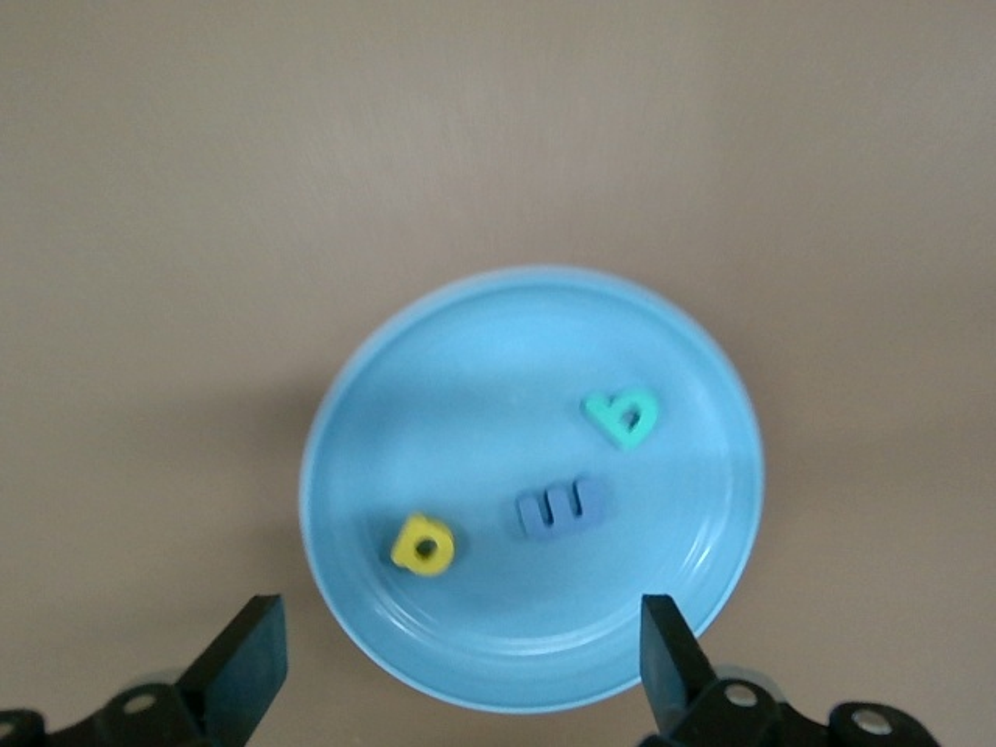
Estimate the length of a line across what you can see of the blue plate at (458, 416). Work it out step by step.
Real size ≈ 19.7 cm
Edge pixels: (345, 630), (716, 345)
Size in pixels = sqrt((716 - 345)^2 + (630 - 345)^2) = 468 px
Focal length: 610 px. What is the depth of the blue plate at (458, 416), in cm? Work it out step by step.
Distance = focal length * real size / size in pixels = 610 * 19.7 / 468 = 25.7 cm
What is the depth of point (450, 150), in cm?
25.4
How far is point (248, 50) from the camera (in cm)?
23.9
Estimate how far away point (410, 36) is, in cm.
24.5
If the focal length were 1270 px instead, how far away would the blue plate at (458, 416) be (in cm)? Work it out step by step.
Distance = focal length * real size / size in pixels = 1270 * 19.7 / 468 = 53.5 cm
